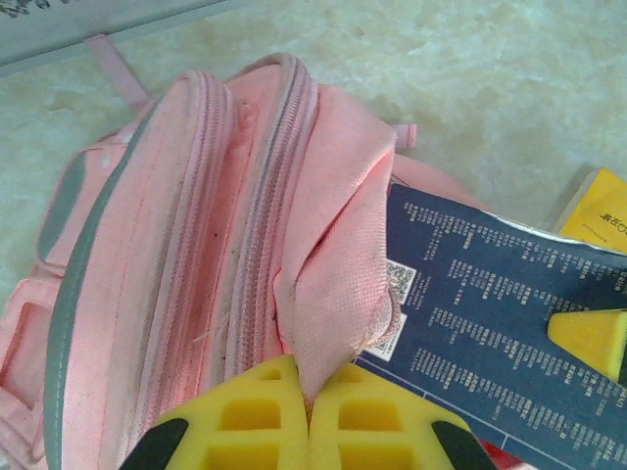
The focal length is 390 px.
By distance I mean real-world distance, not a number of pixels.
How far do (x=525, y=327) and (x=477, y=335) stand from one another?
0.028m

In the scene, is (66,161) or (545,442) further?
(66,161)

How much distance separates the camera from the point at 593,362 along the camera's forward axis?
200mm

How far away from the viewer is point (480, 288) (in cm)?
23.5

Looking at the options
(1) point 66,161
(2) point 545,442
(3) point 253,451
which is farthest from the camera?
(1) point 66,161

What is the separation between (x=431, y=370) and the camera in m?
0.231

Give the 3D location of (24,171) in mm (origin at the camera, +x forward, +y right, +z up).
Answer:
(441, -332, 73)

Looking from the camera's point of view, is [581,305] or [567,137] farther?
[567,137]

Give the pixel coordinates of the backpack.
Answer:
(197,245)

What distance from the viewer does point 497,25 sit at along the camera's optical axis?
19.43 inches

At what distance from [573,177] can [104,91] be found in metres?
0.575

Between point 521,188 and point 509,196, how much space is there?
18mm

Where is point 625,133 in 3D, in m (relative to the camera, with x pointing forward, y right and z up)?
(0.465, 0.387, 0.124)

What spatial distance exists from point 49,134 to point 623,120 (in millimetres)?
697

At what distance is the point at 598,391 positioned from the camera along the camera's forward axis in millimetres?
210

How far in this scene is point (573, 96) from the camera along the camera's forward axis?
1.557 ft

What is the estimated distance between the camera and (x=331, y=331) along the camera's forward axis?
3.17 inches

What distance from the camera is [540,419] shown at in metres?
0.214
